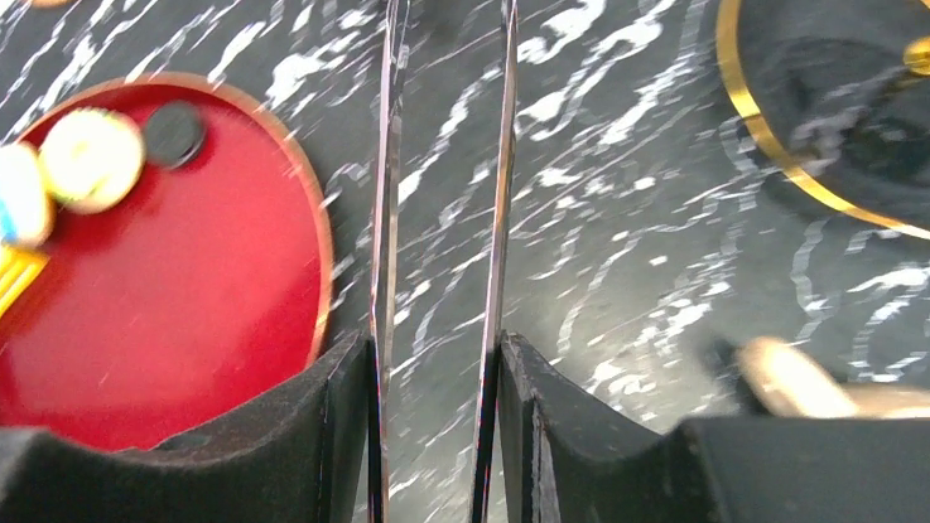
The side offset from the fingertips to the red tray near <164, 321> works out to 0.198 meters left.
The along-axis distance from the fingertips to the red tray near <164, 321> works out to 0.141 meters.
